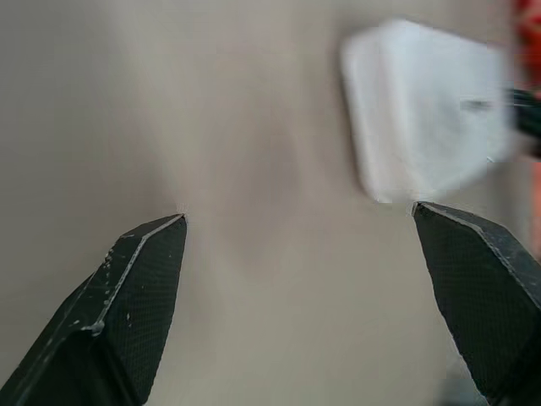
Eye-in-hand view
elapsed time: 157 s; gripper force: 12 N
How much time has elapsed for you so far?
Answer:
157 s
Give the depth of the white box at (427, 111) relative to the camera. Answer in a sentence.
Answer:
The white box at (427, 111) sits 16.3 cm from the camera.
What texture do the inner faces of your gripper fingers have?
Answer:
They have a fine, ridged or mesh-like texture.
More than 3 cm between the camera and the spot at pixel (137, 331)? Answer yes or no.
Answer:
yes
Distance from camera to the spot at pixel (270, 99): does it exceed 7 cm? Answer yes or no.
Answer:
yes
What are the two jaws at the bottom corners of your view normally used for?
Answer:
Gripping objects
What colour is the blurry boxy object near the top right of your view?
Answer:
It is white.
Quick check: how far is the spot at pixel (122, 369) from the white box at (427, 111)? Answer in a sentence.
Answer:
Going straight from the spot at pixel (122, 369) to the white box at (427, 111) covers 16.5 cm.
